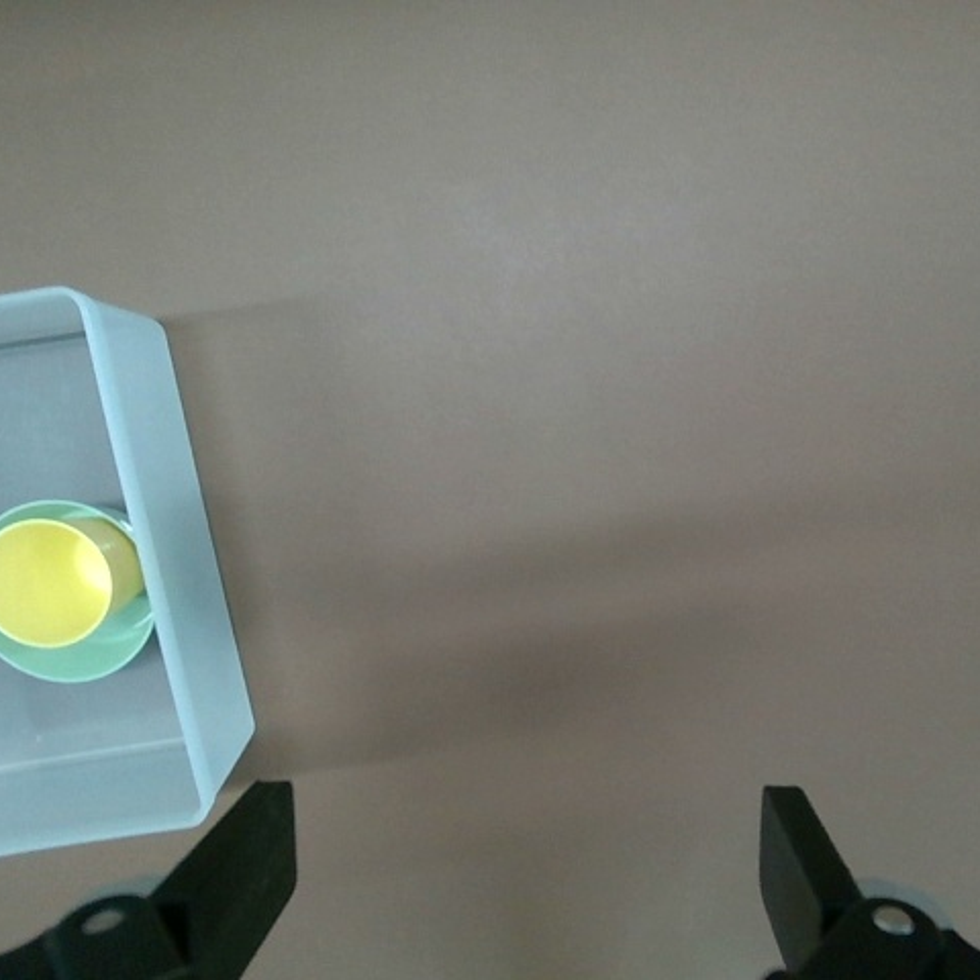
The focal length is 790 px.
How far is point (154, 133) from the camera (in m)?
0.506
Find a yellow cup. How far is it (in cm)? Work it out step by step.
Location: (52, 580)
Edges: (58, 519), (58, 646)
Size in the image = 646 - 519 = 127 px
Actual size ≈ 7.7 cm
Depth = focal length * actual size / size in the image = 790 * 7.7 / 127 = 47.9 cm
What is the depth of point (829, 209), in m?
0.525
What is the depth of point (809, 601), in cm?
56.9
